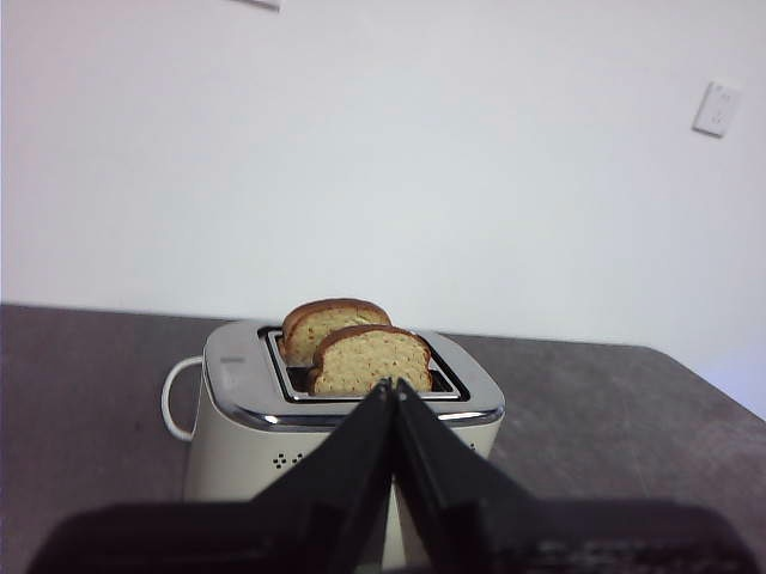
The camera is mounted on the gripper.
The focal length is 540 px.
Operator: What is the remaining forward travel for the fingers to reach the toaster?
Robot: 20.3 centimetres
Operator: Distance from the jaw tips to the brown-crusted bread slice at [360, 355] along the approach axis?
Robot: 27.0 centimetres
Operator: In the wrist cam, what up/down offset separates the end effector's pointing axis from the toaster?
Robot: down: 14.6 centimetres
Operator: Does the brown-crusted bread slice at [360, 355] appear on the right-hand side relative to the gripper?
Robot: no
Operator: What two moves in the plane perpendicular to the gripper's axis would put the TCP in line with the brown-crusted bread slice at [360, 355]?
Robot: left: 2.5 centimetres and down: 13.0 centimetres
